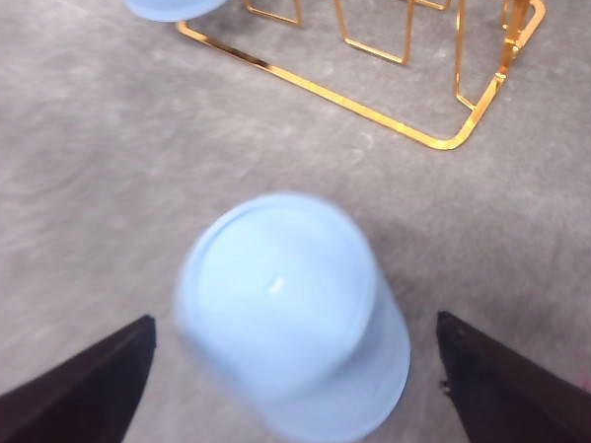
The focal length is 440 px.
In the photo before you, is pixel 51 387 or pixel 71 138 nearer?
pixel 51 387

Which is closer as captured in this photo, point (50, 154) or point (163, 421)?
point (163, 421)

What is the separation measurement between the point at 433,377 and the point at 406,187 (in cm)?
10.0

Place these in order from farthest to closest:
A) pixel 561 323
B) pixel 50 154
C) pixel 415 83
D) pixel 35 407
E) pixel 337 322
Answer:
1. pixel 50 154
2. pixel 415 83
3. pixel 561 323
4. pixel 337 322
5. pixel 35 407

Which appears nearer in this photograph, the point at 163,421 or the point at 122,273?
the point at 163,421

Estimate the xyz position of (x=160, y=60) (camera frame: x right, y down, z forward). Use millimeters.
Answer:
(-99, -118, 328)

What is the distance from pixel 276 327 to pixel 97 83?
0.282 m

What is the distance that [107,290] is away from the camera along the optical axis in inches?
10.05

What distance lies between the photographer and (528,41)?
27.6cm

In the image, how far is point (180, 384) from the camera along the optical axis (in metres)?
0.225

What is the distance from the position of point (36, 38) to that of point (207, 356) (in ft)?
1.168

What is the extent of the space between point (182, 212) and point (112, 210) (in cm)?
4.6

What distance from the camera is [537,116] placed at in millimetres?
253

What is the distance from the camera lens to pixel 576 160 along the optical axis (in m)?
0.238

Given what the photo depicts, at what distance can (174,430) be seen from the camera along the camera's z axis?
0.216m

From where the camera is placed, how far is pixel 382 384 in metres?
0.177

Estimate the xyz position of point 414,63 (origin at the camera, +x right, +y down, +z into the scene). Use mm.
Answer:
(76, -100, 284)

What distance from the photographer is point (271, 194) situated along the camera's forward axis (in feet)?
0.861

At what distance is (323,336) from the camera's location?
11.8cm

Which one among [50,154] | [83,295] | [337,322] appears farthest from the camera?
[50,154]

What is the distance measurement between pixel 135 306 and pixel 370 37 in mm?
225

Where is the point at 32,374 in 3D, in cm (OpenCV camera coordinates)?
(-14.2, 8.2, 24.2)

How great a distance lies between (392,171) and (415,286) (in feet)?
0.225
